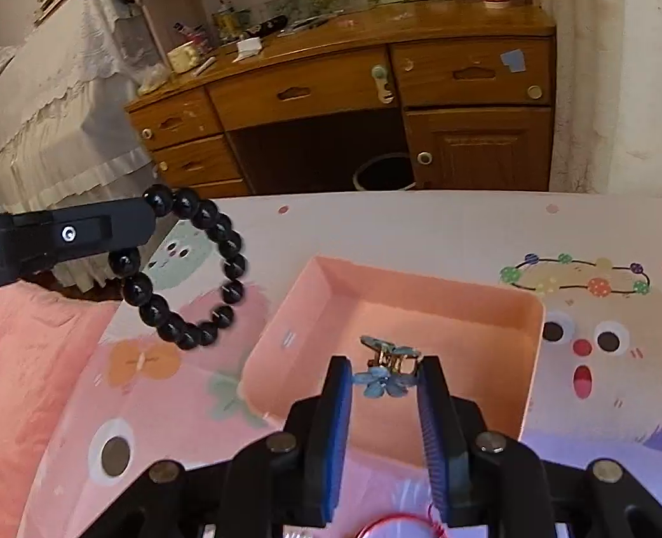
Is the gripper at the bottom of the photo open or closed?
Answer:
Partly open, gripping something
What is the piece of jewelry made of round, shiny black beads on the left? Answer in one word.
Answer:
Bracelet
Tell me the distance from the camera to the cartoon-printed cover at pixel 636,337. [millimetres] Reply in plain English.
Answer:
Estimated at 215 mm.
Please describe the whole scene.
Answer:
A gripper holds a small blue flower hair clip over a pink tray on a table with a cartoon-printed cover. A black beaded bracelet hangs from another black arm on the left, and a colorful beaded bracelet lies on the table to the right. Behind the table is a brown wooden desk with drawers, next to something draped in white lacy fabric.
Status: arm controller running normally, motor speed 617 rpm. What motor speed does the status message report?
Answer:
The reported motor speed is 617 rpm.
